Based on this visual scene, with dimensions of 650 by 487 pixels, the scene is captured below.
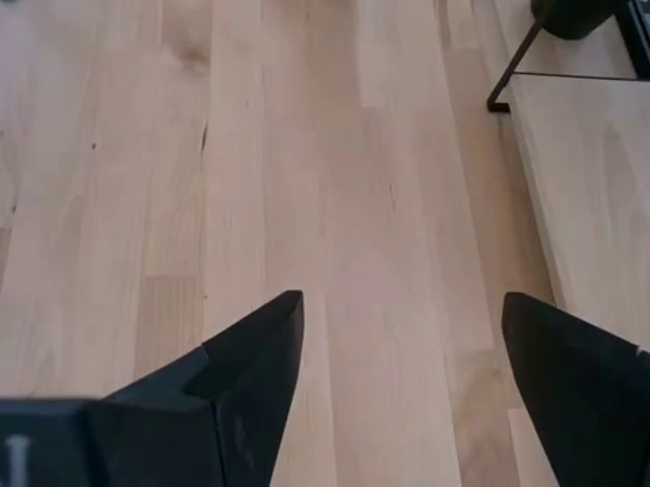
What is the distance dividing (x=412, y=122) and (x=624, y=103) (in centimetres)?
21.0

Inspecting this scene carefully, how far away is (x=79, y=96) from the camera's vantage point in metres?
0.399

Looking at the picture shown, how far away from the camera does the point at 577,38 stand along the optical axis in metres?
0.487

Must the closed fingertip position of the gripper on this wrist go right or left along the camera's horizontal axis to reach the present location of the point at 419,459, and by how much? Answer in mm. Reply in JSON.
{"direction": "right", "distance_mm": 52}

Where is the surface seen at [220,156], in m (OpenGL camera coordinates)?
(-0.091, 0.077, -0.394)

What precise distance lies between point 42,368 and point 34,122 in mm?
206

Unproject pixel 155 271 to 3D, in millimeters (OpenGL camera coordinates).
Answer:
(-132, -22, -355)

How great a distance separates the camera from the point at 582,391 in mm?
71

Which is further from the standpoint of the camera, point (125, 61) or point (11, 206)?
point (125, 61)

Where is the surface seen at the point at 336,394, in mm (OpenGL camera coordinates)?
(9, -115, -336)

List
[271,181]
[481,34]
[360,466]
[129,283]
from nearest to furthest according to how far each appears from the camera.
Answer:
[360,466]
[129,283]
[271,181]
[481,34]

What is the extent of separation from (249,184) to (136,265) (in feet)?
0.367

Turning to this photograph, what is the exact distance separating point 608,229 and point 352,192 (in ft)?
0.732

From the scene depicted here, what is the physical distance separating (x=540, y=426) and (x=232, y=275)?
0.298 meters

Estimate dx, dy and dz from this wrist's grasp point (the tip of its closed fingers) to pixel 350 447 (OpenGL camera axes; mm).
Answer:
(0, -133, -217)

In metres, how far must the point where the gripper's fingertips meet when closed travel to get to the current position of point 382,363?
0.253

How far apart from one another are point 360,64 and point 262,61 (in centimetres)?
9.9

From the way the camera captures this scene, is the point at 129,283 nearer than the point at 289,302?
No

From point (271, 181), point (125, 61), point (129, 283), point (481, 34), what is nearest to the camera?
point (129, 283)

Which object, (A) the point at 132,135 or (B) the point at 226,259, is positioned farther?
(A) the point at 132,135

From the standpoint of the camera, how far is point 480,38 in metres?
0.475

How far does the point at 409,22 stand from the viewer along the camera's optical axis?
18.56 inches

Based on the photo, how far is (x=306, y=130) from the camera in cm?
41.1

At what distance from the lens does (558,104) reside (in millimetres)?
396

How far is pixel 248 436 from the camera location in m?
0.075

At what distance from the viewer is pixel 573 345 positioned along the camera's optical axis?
74 mm

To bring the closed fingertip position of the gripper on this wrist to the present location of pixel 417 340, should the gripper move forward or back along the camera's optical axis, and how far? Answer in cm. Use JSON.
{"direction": "forward", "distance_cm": 24.7}
